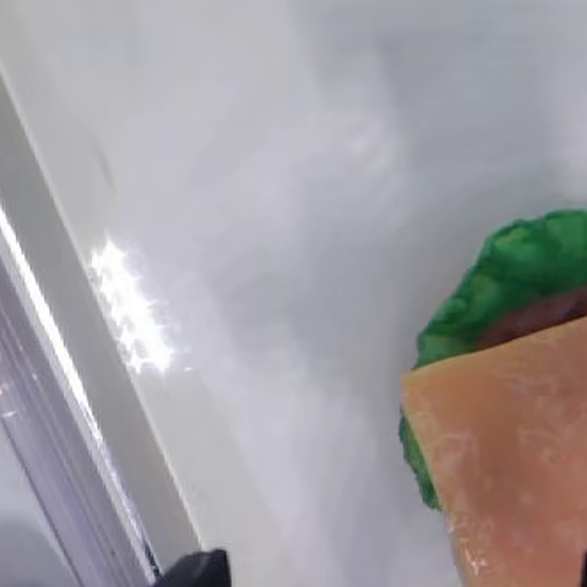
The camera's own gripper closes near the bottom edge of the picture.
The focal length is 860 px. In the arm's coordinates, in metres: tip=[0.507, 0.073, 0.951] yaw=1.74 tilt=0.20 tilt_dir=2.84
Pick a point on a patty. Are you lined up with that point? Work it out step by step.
Patty: at (582, 301)
Going straight down, the gripper lands at: (352, 374)
Error right in the picture ≈ 0.062 m
Error up in the picture ≈ 0.027 m
Picture right, in the arm's axes = (cos(yaw), sin(yaw)) = (cos(1.74), sin(1.74)) = (-0.168, 0.986)
Picture up, in the arm's axes = (-sin(yaw), cos(yaw)) = (-0.986, -0.168)
Move = error right · picture right + error up · picture up = 0.062 · (-0.168, 0.986) + 0.027 · (-0.986, -0.168) = (-0.037, 0.057) m
Target = tip + move = (0.507, 0.073) + (-0.037, 0.057) = (0.470, 0.130) m
Length of the move = √((-0.037)² + 0.057²) = 0.068 m
Lined up (within 0.02 m)? 0.068 ≥ 0.02, so no
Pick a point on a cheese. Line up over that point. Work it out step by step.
Cheese: at (570, 441)
Going straight down, the gripper lands at: (352, 374)
Error right in the picture ≈ 0.058 m
Error up in the picture ≈ -0.011 m
Picture right, in the arm's axes = (cos(yaw), sin(yaw)) = (cos(1.74), sin(1.74)) = (-0.168, 0.986)
Picture up, in the arm's axes = (-sin(yaw), cos(yaw)) = (-0.986, -0.168)
Move = error right · picture right + error up · picture up = 0.058 · (-0.168, 0.986) + (-0.011) · (-0.986, -0.168) = (0.001, 0.059) m
Target = tip + move = (0.507, 0.073) + (0.001, 0.059) = (0.508, 0.132) m
Length of the move = √(0.001² + 0.059²) = 0.059 m
Lined up to begin with (within 0.02 m)? 0.059 ≥ 0.02, so no
